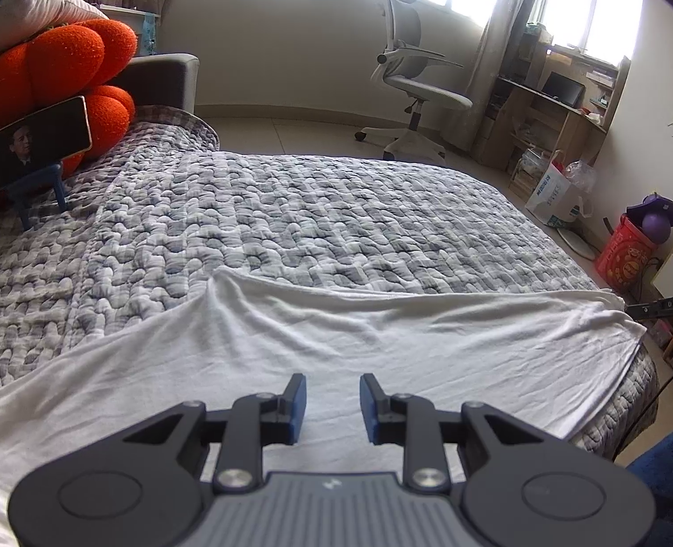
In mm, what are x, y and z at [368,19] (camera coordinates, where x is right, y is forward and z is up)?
(219, 1739, 1717)

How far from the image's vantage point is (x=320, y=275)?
0.261 m

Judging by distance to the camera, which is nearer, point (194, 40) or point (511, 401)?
point (511, 401)

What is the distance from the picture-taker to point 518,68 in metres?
1.989

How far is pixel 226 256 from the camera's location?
0.825 feet

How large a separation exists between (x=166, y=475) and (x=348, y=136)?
2.160m

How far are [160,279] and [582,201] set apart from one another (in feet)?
6.704

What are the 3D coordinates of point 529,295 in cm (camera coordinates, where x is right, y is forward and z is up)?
(19.1, 29.0, -1.8)

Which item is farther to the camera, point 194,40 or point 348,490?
point 194,40

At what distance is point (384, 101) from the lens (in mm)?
2170

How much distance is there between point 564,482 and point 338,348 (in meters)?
0.164

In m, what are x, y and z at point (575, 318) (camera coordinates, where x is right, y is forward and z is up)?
(0.254, 0.284, -0.041)

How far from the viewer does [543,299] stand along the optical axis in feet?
0.967

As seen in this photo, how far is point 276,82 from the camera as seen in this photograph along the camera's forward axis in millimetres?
1913

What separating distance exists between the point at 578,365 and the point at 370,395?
0.246m

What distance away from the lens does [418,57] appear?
155.4 centimetres

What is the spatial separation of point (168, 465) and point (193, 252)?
0.214 metres

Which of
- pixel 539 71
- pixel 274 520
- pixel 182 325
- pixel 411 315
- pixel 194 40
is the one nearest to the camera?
pixel 274 520

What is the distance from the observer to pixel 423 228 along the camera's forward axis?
36.0 centimetres

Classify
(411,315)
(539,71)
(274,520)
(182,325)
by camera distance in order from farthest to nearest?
1. (539,71)
2. (411,315)
3. (182,325)
4. (274,520)

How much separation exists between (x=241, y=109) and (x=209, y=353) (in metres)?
2.183

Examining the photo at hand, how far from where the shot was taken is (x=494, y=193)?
53.1 centimetres

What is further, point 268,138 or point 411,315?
point 268,138
